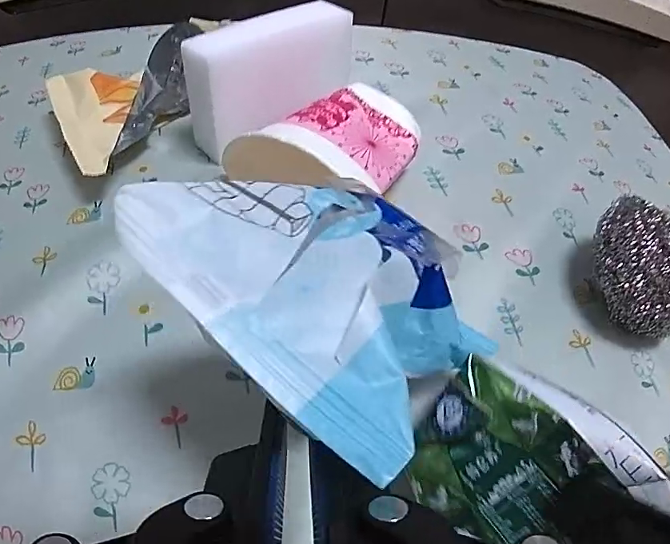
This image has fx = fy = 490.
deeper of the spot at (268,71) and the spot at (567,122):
The spot at (567,122)
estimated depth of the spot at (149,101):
25.2 cm
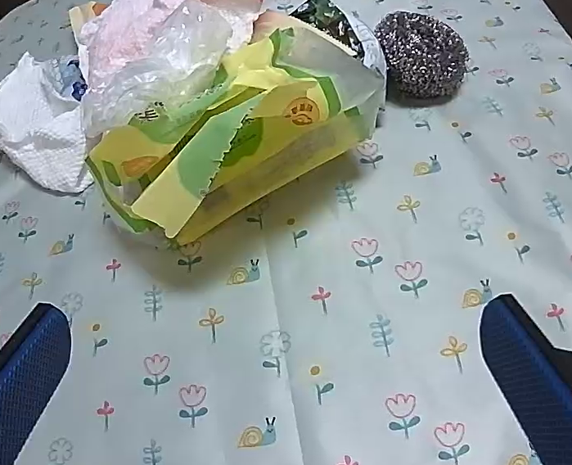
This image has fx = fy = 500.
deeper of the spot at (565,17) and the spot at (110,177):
The spot at (565,17)
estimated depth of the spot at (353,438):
23.8 cm
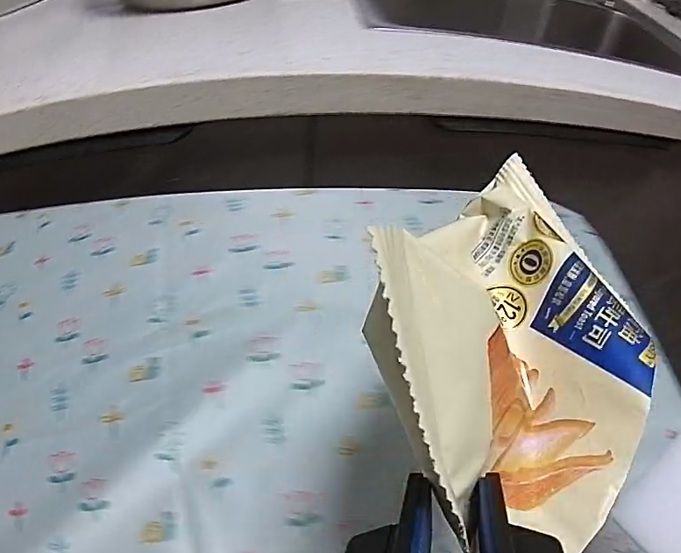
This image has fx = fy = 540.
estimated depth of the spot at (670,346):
89.7 cm
